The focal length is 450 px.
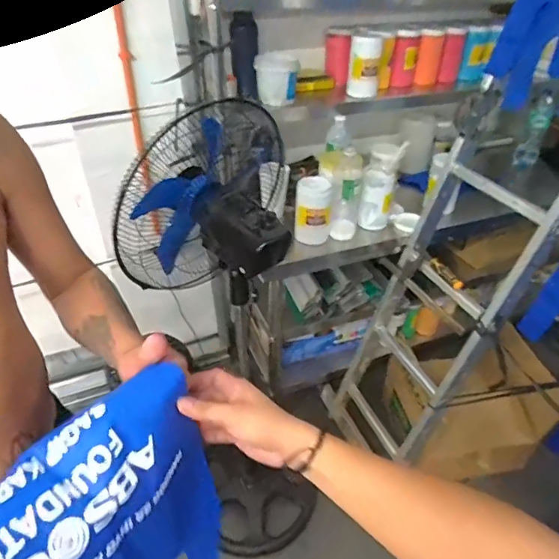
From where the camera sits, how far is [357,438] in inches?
65.03

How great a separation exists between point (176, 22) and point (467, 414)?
146.7 cm

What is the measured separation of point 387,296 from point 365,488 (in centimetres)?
112.3

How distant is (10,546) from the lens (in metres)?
0.33

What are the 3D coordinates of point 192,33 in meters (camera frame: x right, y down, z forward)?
(-0.228, -0.643, 1.176)

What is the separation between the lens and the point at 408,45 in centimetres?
141.7

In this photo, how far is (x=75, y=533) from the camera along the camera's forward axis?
35.6 centimetres

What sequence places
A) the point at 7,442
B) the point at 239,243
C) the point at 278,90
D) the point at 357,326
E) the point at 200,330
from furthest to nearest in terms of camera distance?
the point at 200,330 → the point at 357,326 → the point at 278,90 → the point at 239,243 → the point at 7,442

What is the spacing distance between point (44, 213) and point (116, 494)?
1.291 ft

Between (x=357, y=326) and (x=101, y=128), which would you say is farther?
(x=357, y=326)

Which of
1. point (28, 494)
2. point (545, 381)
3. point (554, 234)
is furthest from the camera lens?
point (545, 381)

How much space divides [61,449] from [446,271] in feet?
3.55

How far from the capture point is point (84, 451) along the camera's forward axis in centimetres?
39.1

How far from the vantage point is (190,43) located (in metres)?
1.18

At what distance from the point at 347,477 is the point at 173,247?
644 millimetres

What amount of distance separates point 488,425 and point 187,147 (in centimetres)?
133.5

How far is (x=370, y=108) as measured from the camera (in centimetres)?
177.0

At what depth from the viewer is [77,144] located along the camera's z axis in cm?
131.5

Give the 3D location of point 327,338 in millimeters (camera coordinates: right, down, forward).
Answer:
(184, 227, 1737)

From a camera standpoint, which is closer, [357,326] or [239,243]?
[239,243]

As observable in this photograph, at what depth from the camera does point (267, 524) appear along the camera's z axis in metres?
1.39

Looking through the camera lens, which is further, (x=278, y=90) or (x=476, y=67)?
(x=476, y=67)

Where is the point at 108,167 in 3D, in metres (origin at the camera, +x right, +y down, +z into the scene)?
(-0.526, -0.344, 1.382)
